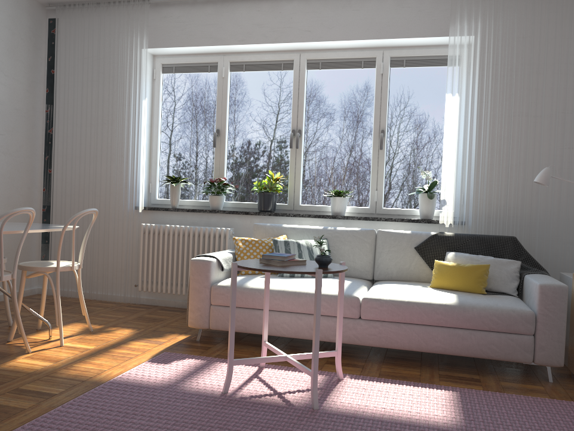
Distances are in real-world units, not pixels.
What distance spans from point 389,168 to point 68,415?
331cm

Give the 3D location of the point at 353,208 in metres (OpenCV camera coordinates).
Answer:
(0.60, -0.06, 4.79)

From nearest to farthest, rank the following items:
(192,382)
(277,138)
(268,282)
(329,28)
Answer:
(192,382), (268,282), (329,28), (277,138)

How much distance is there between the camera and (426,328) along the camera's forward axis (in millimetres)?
3316

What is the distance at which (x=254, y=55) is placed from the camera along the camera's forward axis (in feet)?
16.5

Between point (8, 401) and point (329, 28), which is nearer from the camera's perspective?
point (8, 401)

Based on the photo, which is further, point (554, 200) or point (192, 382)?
point (554, 200)

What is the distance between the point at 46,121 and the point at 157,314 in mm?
2367

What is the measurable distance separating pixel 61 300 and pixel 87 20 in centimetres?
272

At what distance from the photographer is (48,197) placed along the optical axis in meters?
5.40

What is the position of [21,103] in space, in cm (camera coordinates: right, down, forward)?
(-255, -108, 511)

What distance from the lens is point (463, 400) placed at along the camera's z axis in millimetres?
2762

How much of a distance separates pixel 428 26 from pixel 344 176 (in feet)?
4.75

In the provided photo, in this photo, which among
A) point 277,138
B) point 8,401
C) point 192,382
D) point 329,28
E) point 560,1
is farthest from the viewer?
point 277,138

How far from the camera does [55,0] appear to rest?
17.1 feet

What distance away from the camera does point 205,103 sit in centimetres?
521

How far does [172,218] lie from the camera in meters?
5.02

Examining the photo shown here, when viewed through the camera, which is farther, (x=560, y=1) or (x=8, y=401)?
(x=560, y=1)

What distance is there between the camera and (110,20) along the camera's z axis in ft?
16.7

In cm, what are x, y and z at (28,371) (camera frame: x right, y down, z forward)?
(-145, 88, 298)

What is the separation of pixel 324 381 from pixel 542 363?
133 centimetres

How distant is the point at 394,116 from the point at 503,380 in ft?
8.09

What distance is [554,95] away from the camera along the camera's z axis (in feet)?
13.4
